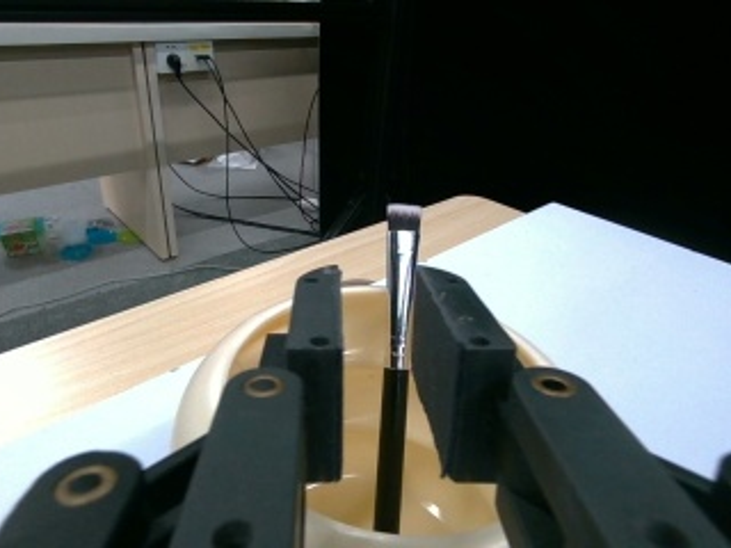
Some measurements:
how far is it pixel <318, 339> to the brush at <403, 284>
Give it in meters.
Around 0.051 meters, point to point.
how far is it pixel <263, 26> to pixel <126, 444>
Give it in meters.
Around 1.510 meters, point to point.
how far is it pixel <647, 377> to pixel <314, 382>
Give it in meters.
Around 0.269 meters, point to point.
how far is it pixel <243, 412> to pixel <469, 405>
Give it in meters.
Around 0.037 meters, point to point.
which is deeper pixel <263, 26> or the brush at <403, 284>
Pixel <263, 26> is further away.
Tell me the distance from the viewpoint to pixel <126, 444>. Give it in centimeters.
About 21.1 centimeters.
